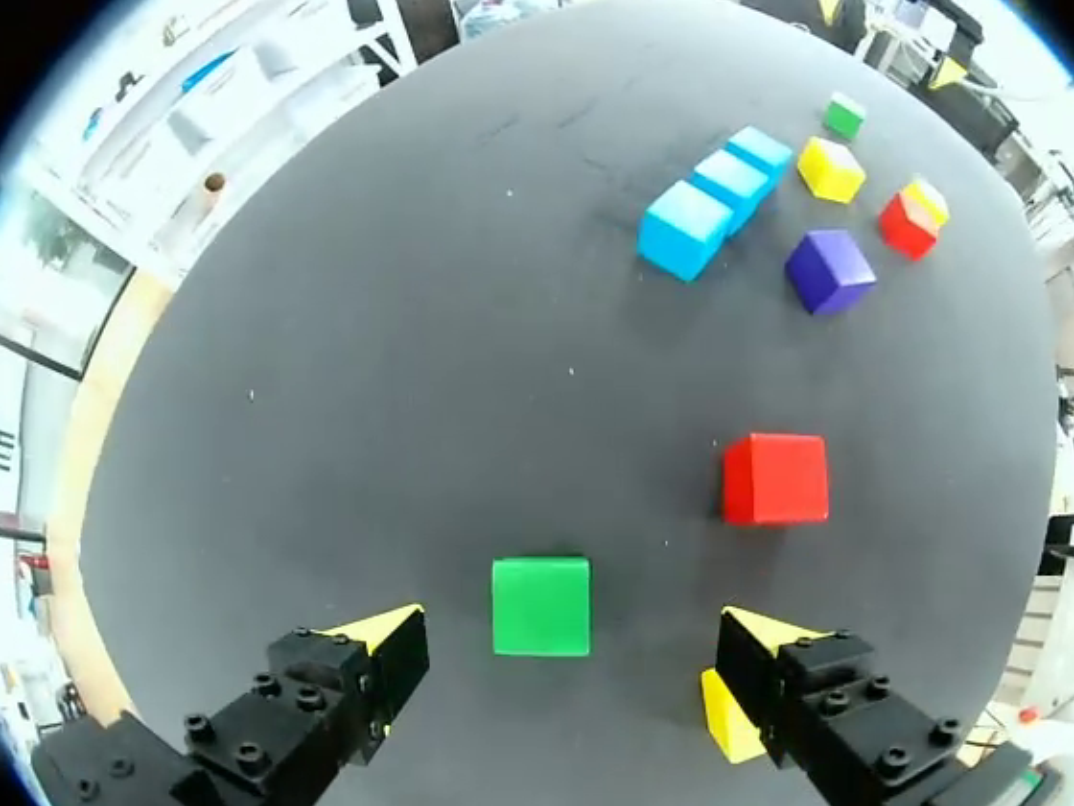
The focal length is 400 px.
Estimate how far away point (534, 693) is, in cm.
14.0
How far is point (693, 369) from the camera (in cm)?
16.1
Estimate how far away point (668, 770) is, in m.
0.132
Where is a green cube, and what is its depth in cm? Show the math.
Pixel: (539, 607)
Opposite edges: (491, 607), (591, 607)
Size in pixels = 591 − 491 = 100 px
Real size ≈ 3.1 cm
Distance = focal length × real size ÷ size in pixels = 400 × 3.1 ÷ 100 = 12.4 cm
